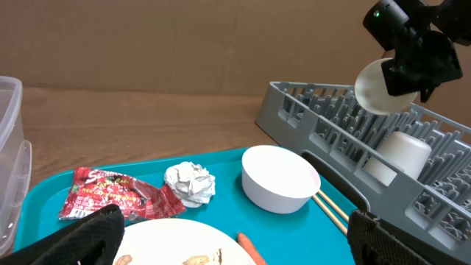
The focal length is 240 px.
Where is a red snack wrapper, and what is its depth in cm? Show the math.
Position in the image: (101, 188)
Edges: (69, 193), (174, 194)
Apparent size = √((174 − 69)² + (194 − 193)²) = 105 px
Actual size ≈ 11.3 cm
Distance from the camera = focal length × actual size ÷ apparent size = 240 × 11.3 ÷ 105 = 25.8 cm
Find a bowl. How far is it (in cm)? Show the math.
Position in the image: (280, 177)
Edges: (242, 179), (319, 179)
Apparent size = 319 − 242 = 77 px
Actual size ≈ 11.7 cm
Distance from the camera = focal length × actual size ÷ apparent size = 240 × 11.7 ÷ 77 = 36.5 cm
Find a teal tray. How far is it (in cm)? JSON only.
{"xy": [298, 238], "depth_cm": 31.2}
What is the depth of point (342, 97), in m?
0.672
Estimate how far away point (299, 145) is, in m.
0.475
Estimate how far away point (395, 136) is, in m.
0.370
